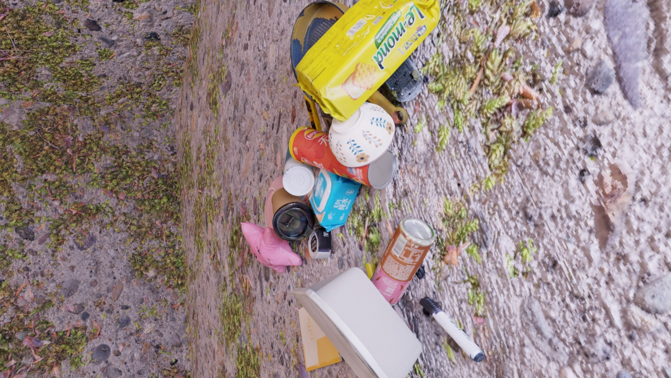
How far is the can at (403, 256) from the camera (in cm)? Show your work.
Edges: (423, 221), (381, 294)
True size parallel to the image plane ≈ 13.1 cm
Apparent size = √((423 - 381)² + (294 - 221)²) = 84 px
Focal length ≈ 480 px
Distance = focal length · true size / apparent size = 480 · 13.1 / 84 = 74.9 cm
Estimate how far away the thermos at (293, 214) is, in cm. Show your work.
Edges: (282, 188), (282, 238)
True size parallel to the image plane ≈ 11.3 cm
Apparent size = 238 - 188 = 50 px
Distance = focal length · true size / apparent size = 480 · 11.3 / 50 = 108.5 cm
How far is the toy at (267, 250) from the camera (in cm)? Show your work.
Edges: (242, 222), (295, 266)
True size parallel to the image plane ≈ 17.6 cm
Apparent size = √((295 - 242)² + (266 - 222)²) = 69 px
Distance = focal length · true size / apparent size = 480 · 17.6 / 69 = 122.4 cm
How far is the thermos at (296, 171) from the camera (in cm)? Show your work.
Edges: (289, 151), (289, 193)
True size parallel to the image plane ≈ 9.1 cm
Apparent size = 193 - 151 = 42 px
Distance = focal length · true size / apparent size = 480 · 9.1 / 42 = 104.0 cm
